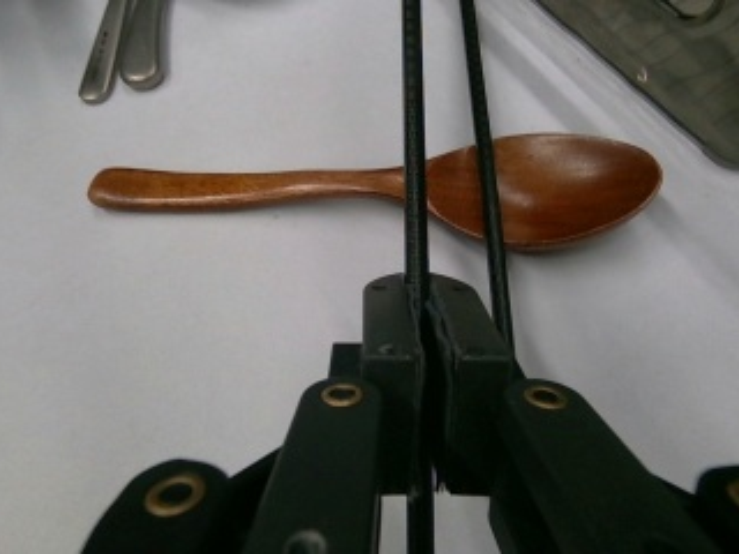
Query: Checking: how far is the wooden spoon at pixel (546, 183) from my camera right now?
(A) 47 mm
(B) 27 mm
(C) 145 mm
(D) 83 mm
Result: (C) 145 mm
Query: farther from camera: the surface at (151, 61) or the surface at (703, 204)?
(A) the surface at (703, 204)
(B) the surface at (151, 61)
Result: (B) the surface at (151, 61)
Query: Which is closest to the camera between the surface at (527, 188) and the surface at (95, 93)?
(A) the surface at (95, 93)
(B) the surface at (527, 188)
Result: (B) the surface at (527, 188)
Query: I want to know how far the surface at (566, 121) is from the camera.
(A) 296 mm
(B) 102 mm
(C) 173 mm
Result: (C) 173 mm
Query: What's the distance from my viewpoint to the surface at (174, 261)?
(A) 73 mm
(B) 166 mm
(C) 251 mm
(D) 110 mm
Result: (B) 166 mm
Query: Guess how far the surface at (199, 280) is from the lens.
(A) 102 mm
(B) 162 mm
(C) 40 mm
(D) 64 mm
Result: (B) 162 mm
